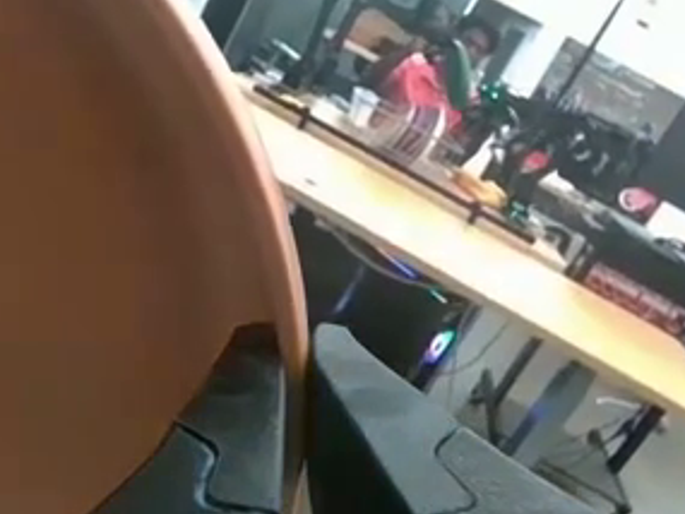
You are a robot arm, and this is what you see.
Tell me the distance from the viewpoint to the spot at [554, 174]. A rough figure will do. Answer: 2.9 m
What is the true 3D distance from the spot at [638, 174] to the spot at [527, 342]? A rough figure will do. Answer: 0.8 m
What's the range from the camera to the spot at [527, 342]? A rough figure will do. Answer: 3.1 m
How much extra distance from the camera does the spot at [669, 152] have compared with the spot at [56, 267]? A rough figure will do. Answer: 2.6 m
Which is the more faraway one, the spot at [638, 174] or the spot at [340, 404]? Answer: the spot at [638, 174]
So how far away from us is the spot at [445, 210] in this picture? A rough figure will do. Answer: 2.4 m
